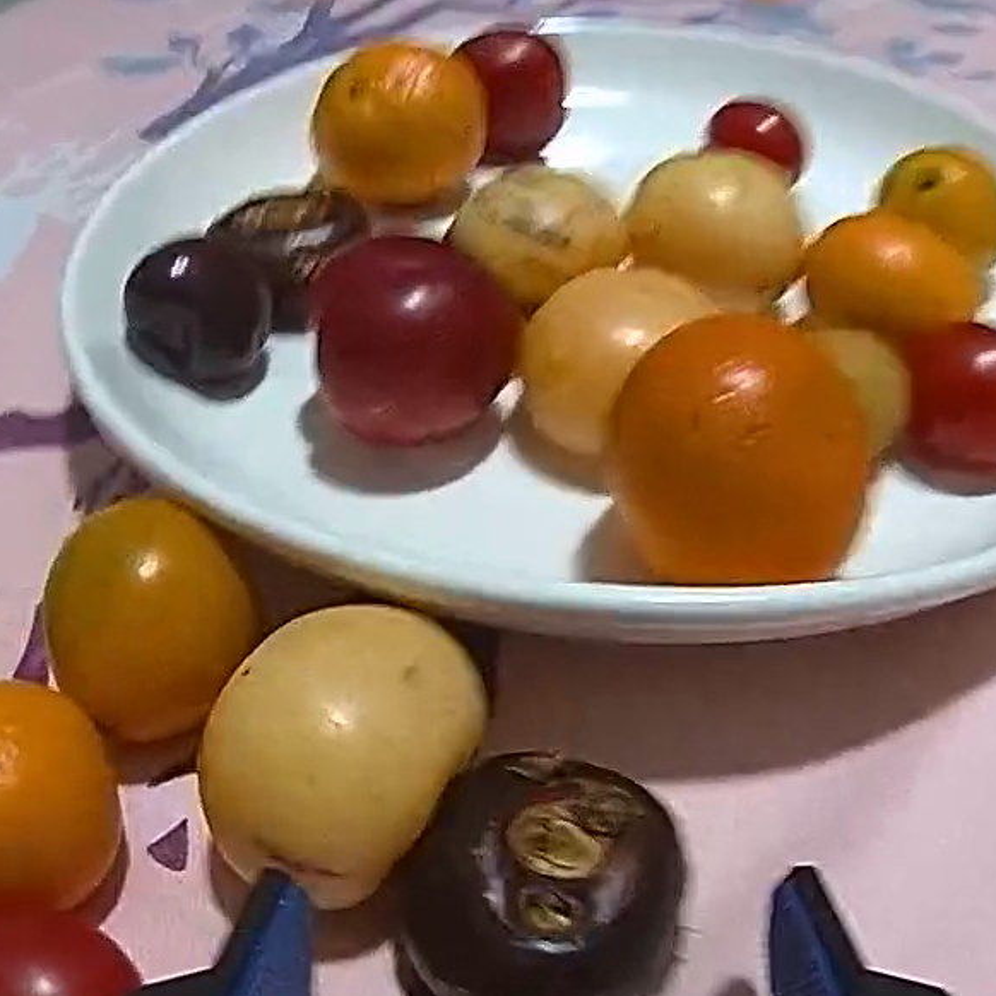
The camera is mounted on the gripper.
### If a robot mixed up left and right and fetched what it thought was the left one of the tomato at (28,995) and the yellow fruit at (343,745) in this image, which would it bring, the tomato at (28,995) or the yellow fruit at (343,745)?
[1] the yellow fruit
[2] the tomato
[1]

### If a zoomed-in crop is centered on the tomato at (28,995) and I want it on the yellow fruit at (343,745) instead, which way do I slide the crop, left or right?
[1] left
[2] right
[2]

